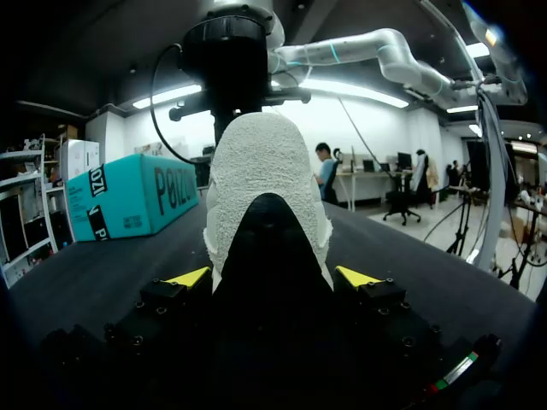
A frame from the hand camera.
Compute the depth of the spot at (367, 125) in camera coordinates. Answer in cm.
~331.5 centimeters
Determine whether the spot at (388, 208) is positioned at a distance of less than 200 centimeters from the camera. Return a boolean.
false
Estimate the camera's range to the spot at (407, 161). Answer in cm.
~344.1 centimeters
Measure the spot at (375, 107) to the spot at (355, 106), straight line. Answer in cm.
~62.1 centimeters
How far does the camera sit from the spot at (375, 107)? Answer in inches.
~128.8 inches
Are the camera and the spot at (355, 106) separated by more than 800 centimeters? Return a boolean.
false
